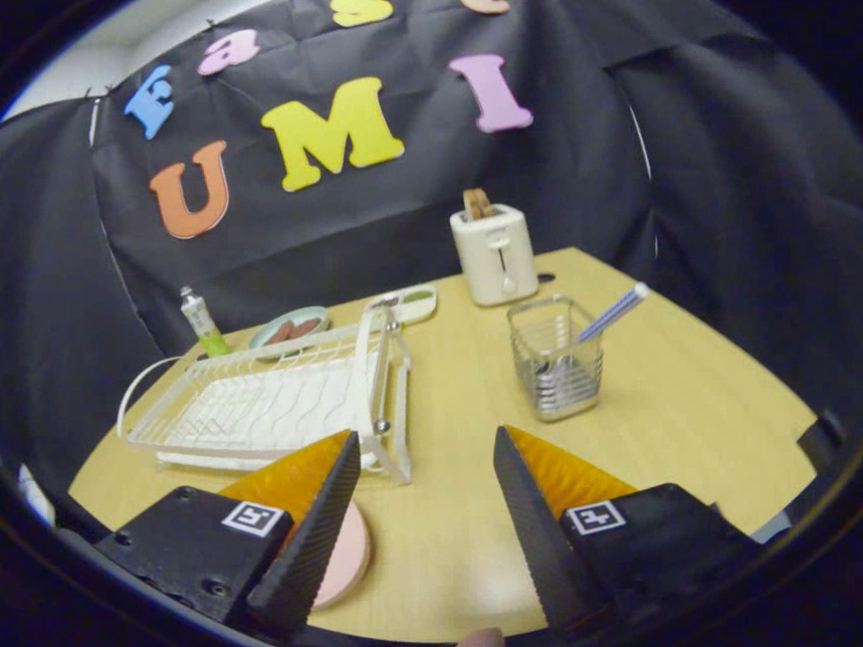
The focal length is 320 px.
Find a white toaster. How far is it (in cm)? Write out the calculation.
Location: (494, 247)
Edge pixels: (461, 262), (530, 246)
Apparent size = sqrt((530 - 461)^2 + (262 - 246)^2) = 71 px
Physical size ≈ 12.1 cm
Distance from the camera = focal length * physical size / apparent size = 320 * 12.1 / 71 = 54.5 cm
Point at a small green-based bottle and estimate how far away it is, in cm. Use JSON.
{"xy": [195, 307], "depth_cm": 56.4}
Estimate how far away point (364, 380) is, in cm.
24.6
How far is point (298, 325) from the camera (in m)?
0.717
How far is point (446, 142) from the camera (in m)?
0.721
